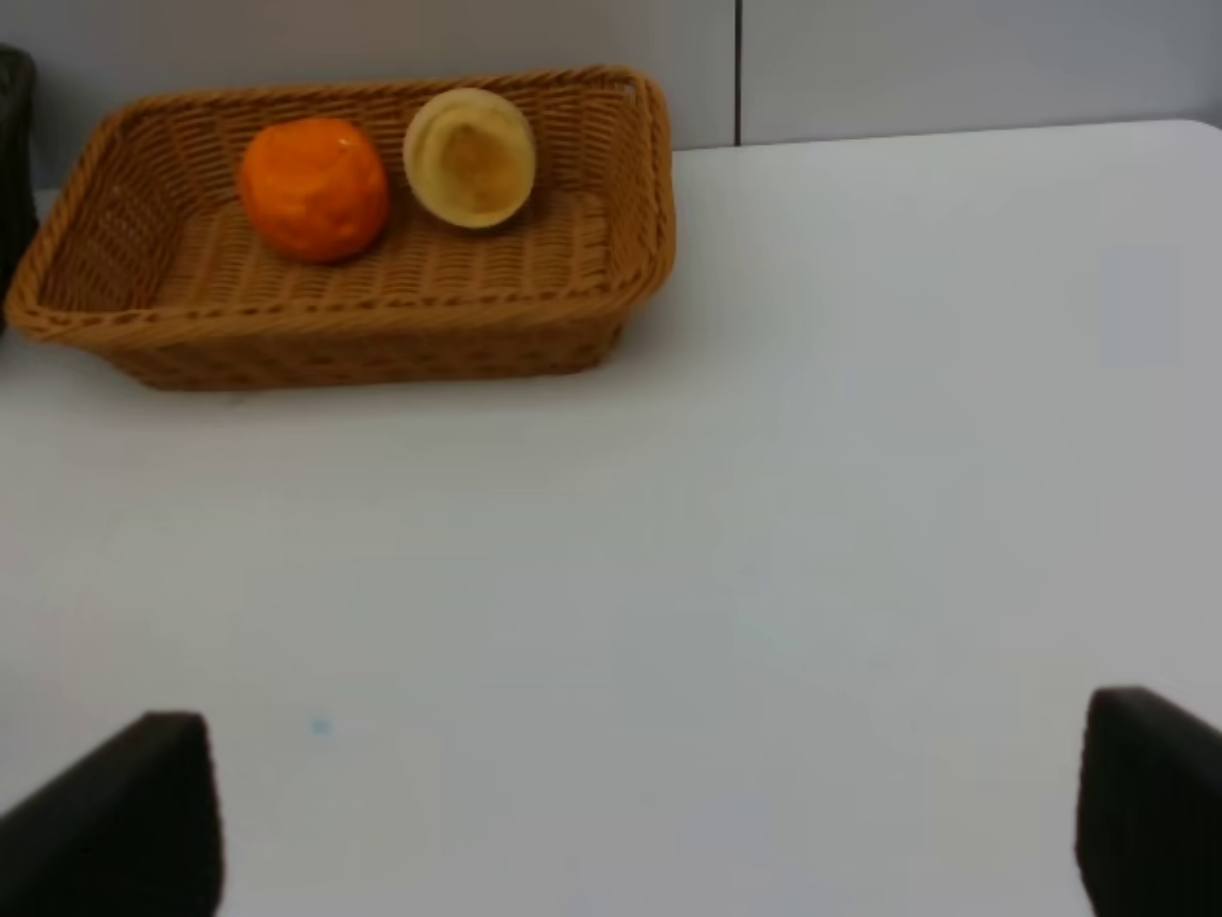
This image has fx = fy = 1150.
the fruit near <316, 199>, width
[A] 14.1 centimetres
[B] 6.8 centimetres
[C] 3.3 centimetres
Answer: [B]
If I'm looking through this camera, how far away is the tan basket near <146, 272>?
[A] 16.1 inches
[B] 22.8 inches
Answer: [B]
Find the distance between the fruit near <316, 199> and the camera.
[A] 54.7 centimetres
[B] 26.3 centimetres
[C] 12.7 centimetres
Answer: [A]
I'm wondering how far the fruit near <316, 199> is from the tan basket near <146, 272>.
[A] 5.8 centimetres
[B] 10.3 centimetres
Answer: [B]
